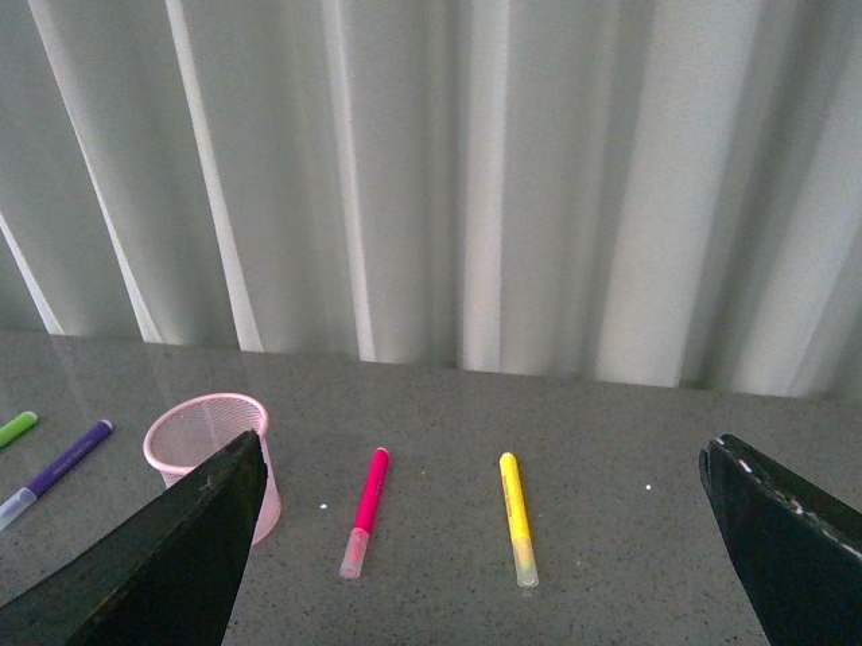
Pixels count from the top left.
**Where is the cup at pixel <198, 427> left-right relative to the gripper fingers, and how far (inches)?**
left: 8.0 inches

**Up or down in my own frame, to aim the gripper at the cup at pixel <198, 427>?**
down

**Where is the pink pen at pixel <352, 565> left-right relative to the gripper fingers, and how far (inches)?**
left: 2.8 inches

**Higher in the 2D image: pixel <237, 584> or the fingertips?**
the fingertips

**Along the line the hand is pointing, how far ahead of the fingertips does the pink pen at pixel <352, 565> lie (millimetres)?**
191 millimetres

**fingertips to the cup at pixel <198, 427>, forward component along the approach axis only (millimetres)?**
267 millimetres

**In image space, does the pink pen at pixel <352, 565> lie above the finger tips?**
no

